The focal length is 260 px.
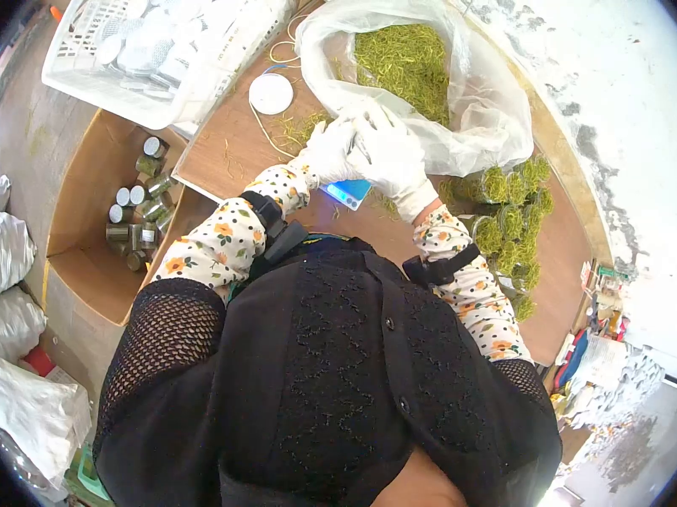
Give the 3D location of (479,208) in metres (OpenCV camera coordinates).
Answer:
(0.372, -0.117, 0.608)

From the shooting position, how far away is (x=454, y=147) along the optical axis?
1.473ft

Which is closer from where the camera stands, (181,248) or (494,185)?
(181,248)

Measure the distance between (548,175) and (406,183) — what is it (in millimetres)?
566

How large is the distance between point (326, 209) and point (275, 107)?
0.235 metres

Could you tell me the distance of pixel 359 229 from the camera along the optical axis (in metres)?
0.541

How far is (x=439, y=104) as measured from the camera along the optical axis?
539 millimetres

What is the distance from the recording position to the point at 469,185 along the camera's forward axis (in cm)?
53.0

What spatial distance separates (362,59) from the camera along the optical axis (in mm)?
473

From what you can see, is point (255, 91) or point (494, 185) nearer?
point (255, 91)

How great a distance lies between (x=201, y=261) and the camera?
24.1 centimetres

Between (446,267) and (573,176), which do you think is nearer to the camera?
(446,267)

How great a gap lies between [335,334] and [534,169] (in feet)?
2.250

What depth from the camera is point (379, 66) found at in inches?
18.58

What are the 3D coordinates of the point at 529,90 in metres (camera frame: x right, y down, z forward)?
(0.588, -0.505, 0.518)

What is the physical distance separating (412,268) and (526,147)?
441mm

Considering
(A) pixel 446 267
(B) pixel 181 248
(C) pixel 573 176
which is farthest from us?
(C) pixel 573 176

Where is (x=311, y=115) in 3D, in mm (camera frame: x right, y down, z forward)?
(-58, -282, 479)

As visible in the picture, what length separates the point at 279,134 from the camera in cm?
46.6

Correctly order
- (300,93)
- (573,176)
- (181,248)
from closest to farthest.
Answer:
1. (181,248)
2. (300,93)
3. (573,176)

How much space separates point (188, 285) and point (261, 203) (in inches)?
6.12

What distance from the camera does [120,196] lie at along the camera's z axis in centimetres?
88.2

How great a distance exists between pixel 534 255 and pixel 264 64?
31.08 inches
